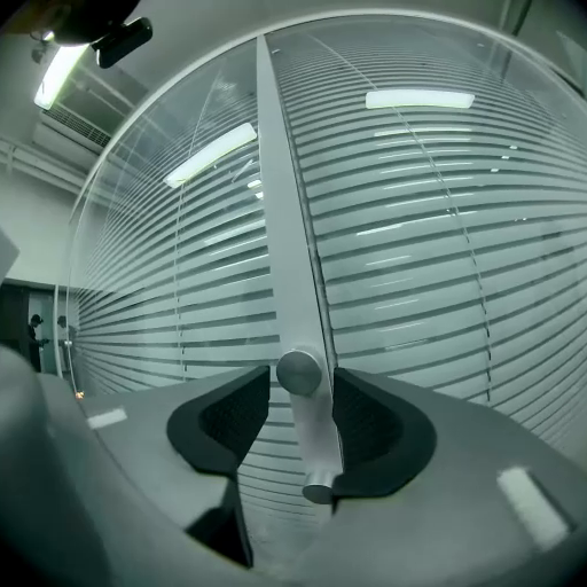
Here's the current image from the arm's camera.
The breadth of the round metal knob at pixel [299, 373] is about 3cm.
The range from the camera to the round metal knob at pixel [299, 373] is 10cm.
